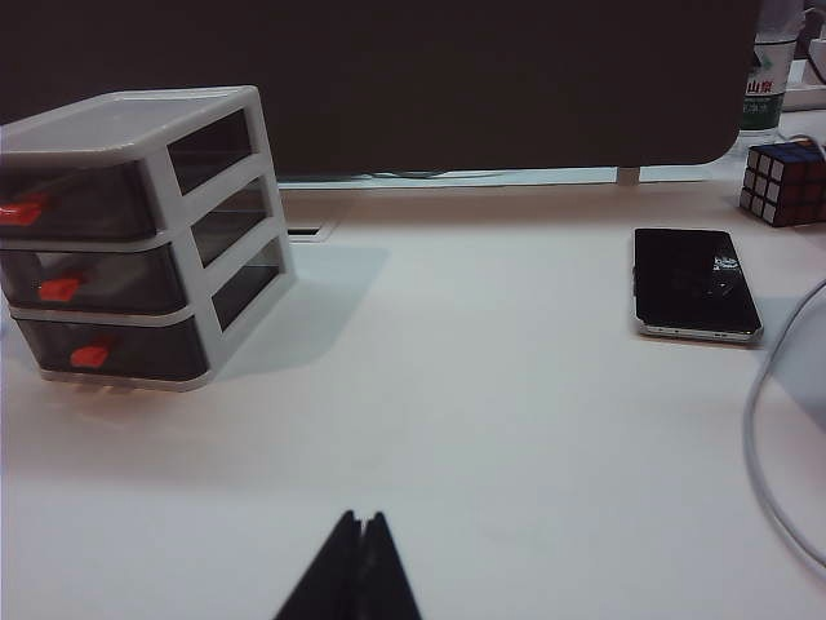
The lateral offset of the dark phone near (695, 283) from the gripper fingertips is 200 millimetres to the right.
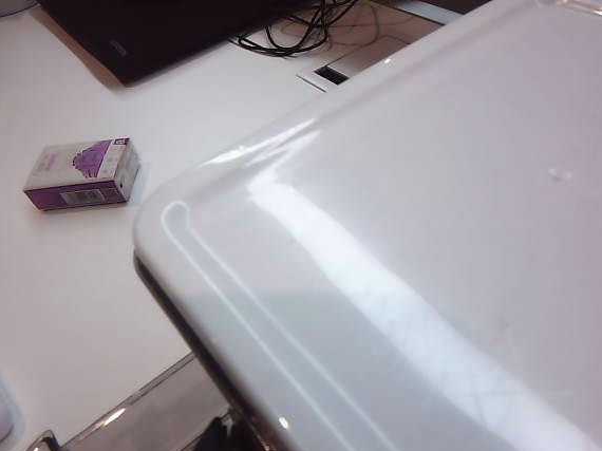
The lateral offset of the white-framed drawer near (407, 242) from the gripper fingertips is 37 millimetres to the right.
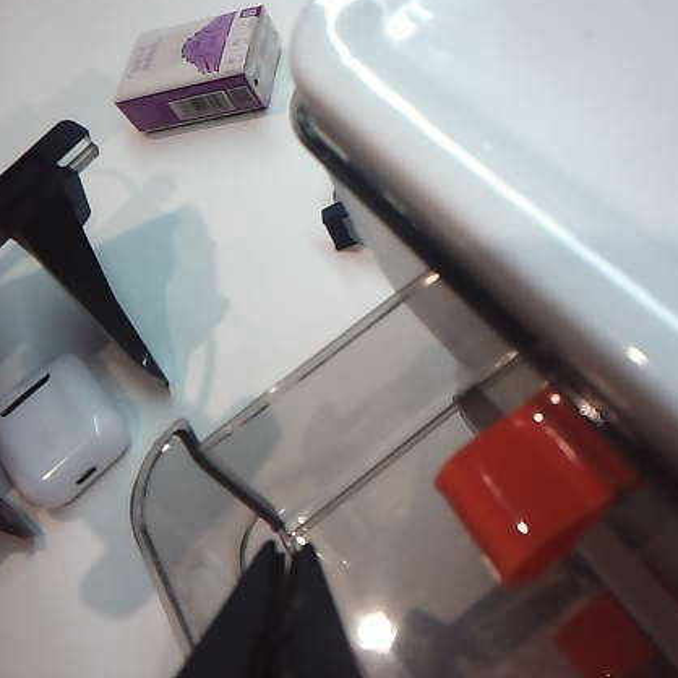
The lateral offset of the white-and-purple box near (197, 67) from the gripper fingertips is 77 millimetres to the left.
